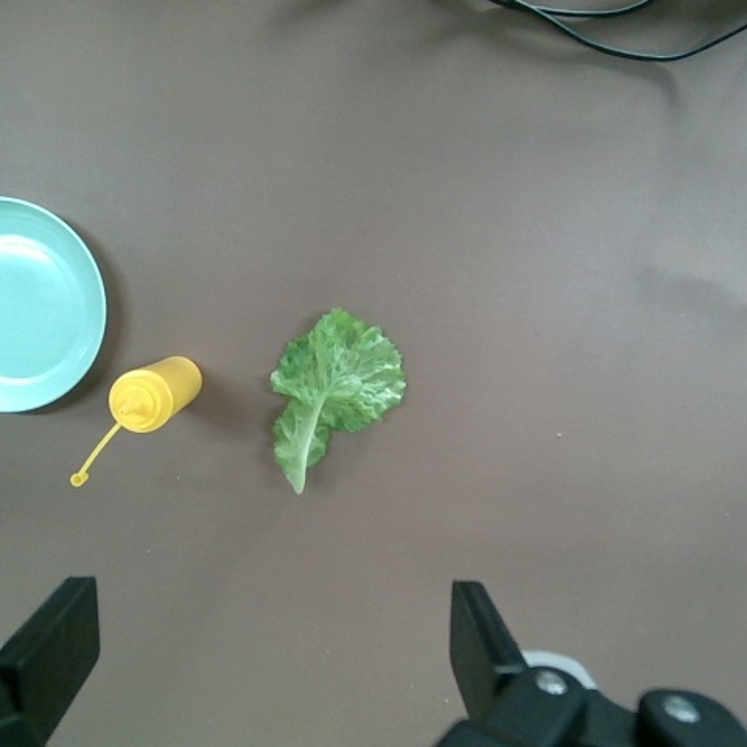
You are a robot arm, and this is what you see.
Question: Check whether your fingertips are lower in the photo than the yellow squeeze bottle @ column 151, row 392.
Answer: Yes.

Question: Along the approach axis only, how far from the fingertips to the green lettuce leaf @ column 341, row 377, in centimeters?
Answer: 41.0 centimeters.

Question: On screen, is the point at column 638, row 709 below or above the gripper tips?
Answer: Below.

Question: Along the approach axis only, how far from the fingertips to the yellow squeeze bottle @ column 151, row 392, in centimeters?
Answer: 28.3 centimeters.

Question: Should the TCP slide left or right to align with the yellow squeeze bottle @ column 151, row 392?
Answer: Left.

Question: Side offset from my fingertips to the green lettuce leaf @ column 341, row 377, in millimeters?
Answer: 35 millimeters right.

